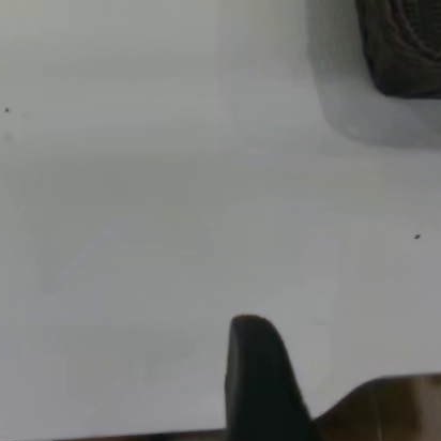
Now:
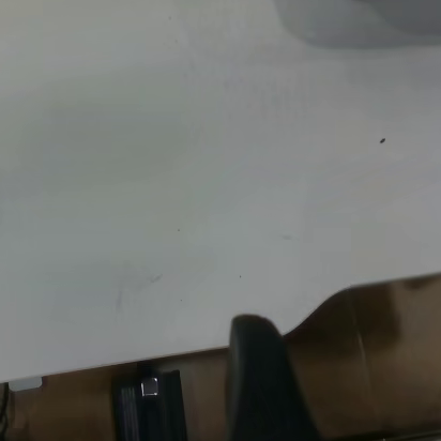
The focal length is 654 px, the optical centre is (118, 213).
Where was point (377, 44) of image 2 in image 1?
[416, 145]
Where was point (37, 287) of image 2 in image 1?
[75, 350]
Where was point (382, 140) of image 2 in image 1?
[417, 237]
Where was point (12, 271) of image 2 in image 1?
[51, 332]
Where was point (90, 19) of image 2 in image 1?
[144, 101]
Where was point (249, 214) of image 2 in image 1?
[285, 297]
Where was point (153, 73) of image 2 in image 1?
[200, 155]
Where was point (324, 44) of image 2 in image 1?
[365, 141]
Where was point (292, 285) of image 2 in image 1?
[323, 371]
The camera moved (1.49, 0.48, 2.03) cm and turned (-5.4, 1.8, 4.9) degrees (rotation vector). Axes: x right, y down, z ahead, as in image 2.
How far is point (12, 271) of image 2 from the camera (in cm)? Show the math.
In image 1: (51, 332)
Lens distortion: small
Corrected for the turn = (51, 332) rotated by (5.4, -1.8, -4.9) degrees = (39, 276)
Shift in x = 39 - 12 = 27 px
Pixels from centre = 39 - 118 = -79 px
Depth = (focal length * move right - pixels from centre * move ahead) / shift = (654 * 1.49 - (-79) * 2.03) / 27 = (974.46 - (-160.37)) / 27 = 1134.83 / 27 = 42.0 cm
